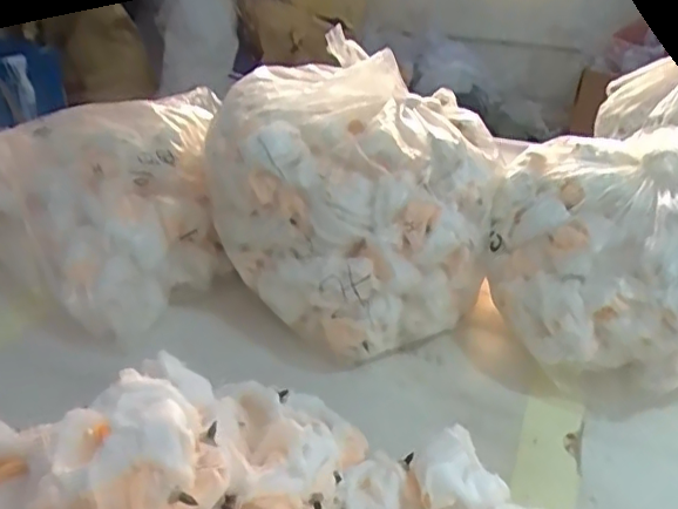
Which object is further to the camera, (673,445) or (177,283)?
(177,283)

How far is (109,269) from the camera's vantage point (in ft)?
1.724

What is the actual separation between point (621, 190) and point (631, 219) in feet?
0.114

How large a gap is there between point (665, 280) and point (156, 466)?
0.375m

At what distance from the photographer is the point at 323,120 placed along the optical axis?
0.537m

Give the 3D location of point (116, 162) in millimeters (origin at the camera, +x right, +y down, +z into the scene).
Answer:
(-186, -77, 550)

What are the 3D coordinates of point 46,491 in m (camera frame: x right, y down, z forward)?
(-0.135, 0.110, 0.304)

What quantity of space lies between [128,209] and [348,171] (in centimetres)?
19.7

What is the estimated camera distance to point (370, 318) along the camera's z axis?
51.1cm

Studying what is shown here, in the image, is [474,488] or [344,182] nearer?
[474,488]

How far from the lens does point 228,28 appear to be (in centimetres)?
227.3

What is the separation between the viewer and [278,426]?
34.2 centimetres

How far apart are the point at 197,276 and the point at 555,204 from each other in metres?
0.322

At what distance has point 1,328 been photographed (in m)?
0.550

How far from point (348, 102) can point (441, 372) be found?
0.790 feet

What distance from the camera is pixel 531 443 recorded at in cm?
48.1

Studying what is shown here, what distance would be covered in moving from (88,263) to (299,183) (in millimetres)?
188

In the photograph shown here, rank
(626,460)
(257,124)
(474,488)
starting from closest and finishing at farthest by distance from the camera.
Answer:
(474,488), (626,460), (257,124)

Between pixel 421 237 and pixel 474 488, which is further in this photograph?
pixel 421 237

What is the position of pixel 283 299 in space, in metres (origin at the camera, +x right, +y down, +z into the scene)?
(-0.046, 0.037, 0.543)

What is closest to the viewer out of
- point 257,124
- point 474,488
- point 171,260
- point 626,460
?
point 474,488

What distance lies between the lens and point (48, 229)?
56.7 centimetres

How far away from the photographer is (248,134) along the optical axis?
0.516 metres
